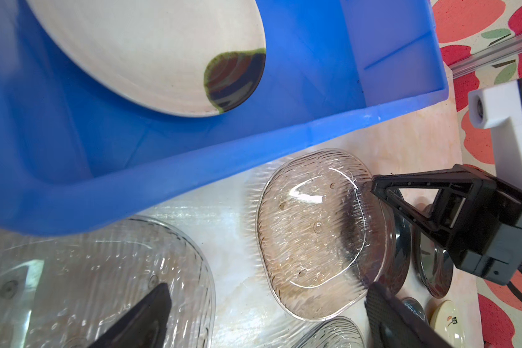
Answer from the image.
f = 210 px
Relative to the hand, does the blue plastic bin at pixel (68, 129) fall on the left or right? left
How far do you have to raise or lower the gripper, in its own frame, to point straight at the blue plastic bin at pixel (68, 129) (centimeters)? up: 5.4 cm
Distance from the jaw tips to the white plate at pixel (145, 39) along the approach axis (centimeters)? approximately 10.8 cm
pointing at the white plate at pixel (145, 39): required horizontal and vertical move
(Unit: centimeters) left: 8.4 cm, up: 9.9 cm
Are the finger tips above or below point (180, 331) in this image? above
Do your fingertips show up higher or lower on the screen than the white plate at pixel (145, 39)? lower
